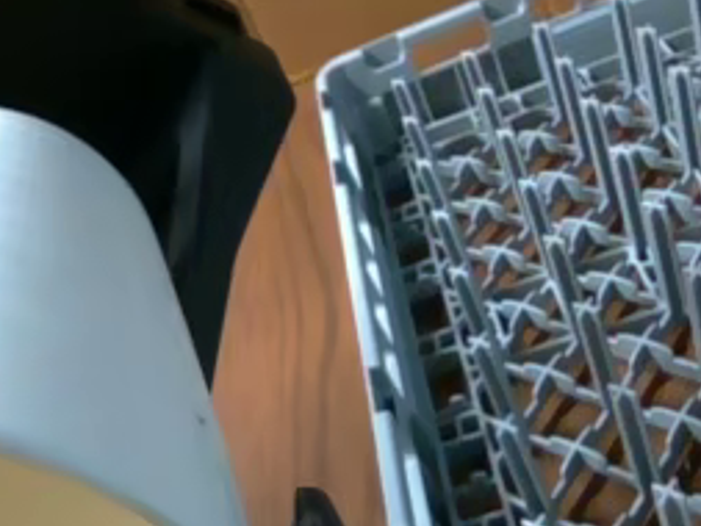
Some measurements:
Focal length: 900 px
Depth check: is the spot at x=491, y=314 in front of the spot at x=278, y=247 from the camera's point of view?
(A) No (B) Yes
B

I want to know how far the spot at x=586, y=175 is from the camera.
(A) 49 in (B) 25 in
B

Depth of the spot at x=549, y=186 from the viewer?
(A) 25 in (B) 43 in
A

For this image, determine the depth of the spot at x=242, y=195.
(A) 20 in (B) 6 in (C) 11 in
B

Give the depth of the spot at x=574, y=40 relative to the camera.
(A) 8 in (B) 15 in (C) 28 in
C

